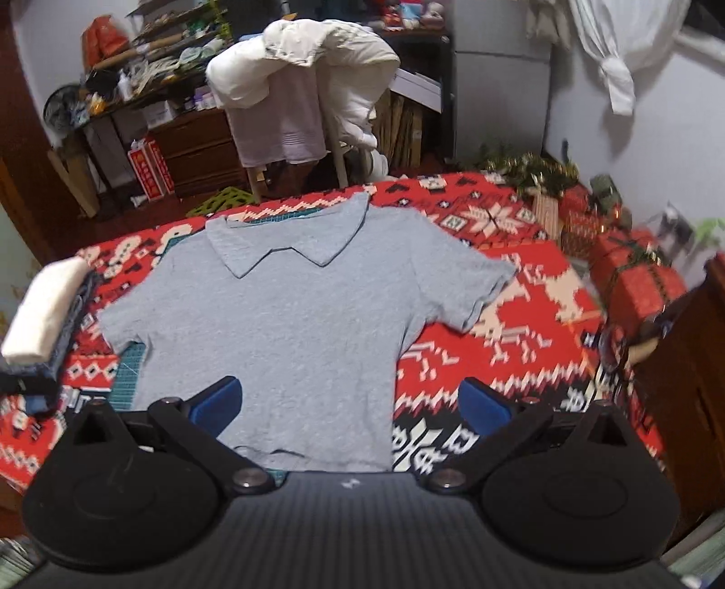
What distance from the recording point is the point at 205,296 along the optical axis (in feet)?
1.462

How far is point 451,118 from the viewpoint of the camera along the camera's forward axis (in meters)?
1.395

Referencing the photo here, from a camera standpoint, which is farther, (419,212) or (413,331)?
(419,212)

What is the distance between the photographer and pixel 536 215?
1.159 m

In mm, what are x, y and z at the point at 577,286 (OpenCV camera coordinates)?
(301, -14, 370)

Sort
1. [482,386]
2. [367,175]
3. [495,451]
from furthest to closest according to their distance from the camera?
[367,175]
[482,386]
[495,451]

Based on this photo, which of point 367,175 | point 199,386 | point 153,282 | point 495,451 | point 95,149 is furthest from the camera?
point 95,149

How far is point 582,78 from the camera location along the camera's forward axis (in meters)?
0.991

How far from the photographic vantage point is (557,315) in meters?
0.348

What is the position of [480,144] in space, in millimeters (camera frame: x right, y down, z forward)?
(650, -764, 1465)

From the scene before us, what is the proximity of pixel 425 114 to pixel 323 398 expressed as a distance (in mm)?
1632

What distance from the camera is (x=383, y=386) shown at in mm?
322

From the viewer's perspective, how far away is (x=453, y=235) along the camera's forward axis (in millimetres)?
470

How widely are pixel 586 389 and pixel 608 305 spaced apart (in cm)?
81.2

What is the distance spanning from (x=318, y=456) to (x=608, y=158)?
1.561m

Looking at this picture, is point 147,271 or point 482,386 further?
point 147,271

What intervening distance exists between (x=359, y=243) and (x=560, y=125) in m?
1.585

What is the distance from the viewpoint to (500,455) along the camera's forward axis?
0.200 ft

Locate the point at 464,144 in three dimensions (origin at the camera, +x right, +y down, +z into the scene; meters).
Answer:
(0.566, -0.753, 1.466)

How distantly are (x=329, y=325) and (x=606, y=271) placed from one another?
3.125ft

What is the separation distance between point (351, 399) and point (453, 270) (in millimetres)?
211

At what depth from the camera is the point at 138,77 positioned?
127.1 cm

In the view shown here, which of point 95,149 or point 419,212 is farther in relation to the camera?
point 95,149
